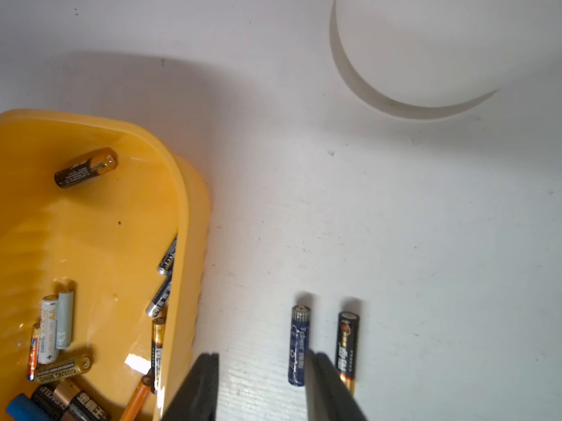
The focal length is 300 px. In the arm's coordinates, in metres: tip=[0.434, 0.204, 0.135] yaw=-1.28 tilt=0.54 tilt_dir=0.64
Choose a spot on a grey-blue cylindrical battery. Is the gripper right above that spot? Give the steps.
Grey-blue cylindrical battery: pixel (300, 314)
Going straight down, the gripper lands at: (292, 281)
Gap right in the image: about 0.006 m
Gap up in the image: about -0.018 m
Image right, in the arm's axes = (cos(yaw), sin(yaw)) = (cos(-1.28), sin(-1.28)) = (0.287, -0.958)
Image up, in the arm's axes = (-sin(yaw), cos(yaw)) = (0.958, 0.287)
Move = gap right * image right + gap up * image up = 0.006 * (0.287, -0.958) + (-0.018) * (0.958, 0.287) = (-0.016, -0.011) m
Target = tip + move = (0.434, 0.204) + (-0.016, -0.011) = (0.418, 0.193) m
Length of the move = sqrt((-0.016)^2 + (-0.011)^2) = 0.019 m
Lined up (within 0.02 m)? 0.019 < 0.02, so yes
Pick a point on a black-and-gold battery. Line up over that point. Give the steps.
Black-and-gold battery: pixel (348, 319)
Going straight down, the gripper lands at: (292, 281)
Gap right in the image: about 0.037 m
Gap up in the image: about -0.018 m
Image right, in the arm's axes = (cos(yaw), sin(yaw)) = (cos(-1.28), sin(-1.28)) = (0.287, -0.958)
Image up, in the arm's axes = (-sin(yaw), cos(yaw)) = (0.958, 0.287)
Move = gap right * image right + gap up * image up = 0.037 * (0.287, -0.958) + (-0.018) * (0.958, 0.287) = (-0.007, -0.041) m
Target = tip + move = (0.434, 0.204) + (-0.007, -0.041) = (0.427, 0.163) m
Length of the move = sqrt((-0.007)^2 + (-0.041)^2) = 0.042 m
Already lined up (within 0.02 m)? 0.042 >= 0.02, so no
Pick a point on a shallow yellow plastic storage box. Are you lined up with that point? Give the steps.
Shallow yellow plastic storage box: pixel (36, 234)
Going straight down, the gripper lands at: (292, 281)
Gap right in the image: about -0.209 m
Gap up in the image: about 0.027 m
Image right, in the arm's axes = (cos(yaw), sin(yaw)) = (cos(-1.28), sin(-1.28)) = (0.287, -0.958)
Image up, in the arm's axes = (-sin(yaw), cos(yaw)) = (0.958, 0.287)
Move = gap right * image right + gap up * image up = -0.209 * (0.287, -0.958) + 0.027 * (0.958, 0.287) = (-0.034, 0.208) m
Target = tip + move = (0.434, 0.204) + (-0.034, 0.208) = (0.400, 0.412) m
Length of the move = sqrt((-0.034)^2 + 0.208^2) = 0.211 m
Lined up (within 0.02 m)? 0.211 >= 0.02, so no
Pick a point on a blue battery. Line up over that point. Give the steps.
Blue battery: pixel (24, 410)
Going straight down, the gripper lands at: (292, 281)
Gap right in the image: about -0.205 m
Gap up in the image: about -0.098 m
Image right, in the arm's axes = (cos(yaw), sin(yaw)) = (cos(-1.28), sin(-1.28)) = (0.287, -0.958)
Image up, in the arm's axes = (-sin(yaw), cos(yaw)) = (0.958, 0.287)
Move = gap right * image right + gap up * image up = -0.205 * (0.287, -0.958) + (-0.098) * (0.958, 0.287) = (-0.153, 0.168) m
Target = tip + move = (0.434, 0.204) + (-0.153, 0.168) = (0.281, 0.372) m
Length of the move = sqrt((-0.153)^2 + 0.168^2) = 0.227 m
Already lined up (within 0.02 m)? 0.227 >= 0.02, so no
